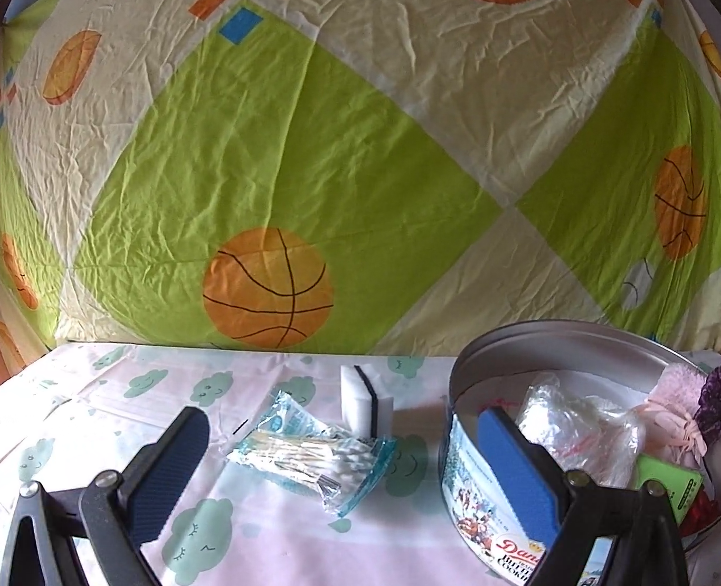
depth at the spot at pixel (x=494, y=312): 34.7 cm
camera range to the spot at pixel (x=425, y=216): 29.4 cm
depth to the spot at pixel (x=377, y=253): 31.1 cm
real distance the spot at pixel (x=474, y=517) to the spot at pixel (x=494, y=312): 24.9 cm
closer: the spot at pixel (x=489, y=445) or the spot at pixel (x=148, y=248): the spot at pixel (x=489, y=445)
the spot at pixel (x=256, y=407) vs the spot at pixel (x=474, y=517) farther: the spot at pixel (x=256, y=407)
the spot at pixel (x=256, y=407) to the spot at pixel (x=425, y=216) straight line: 24.1 cm
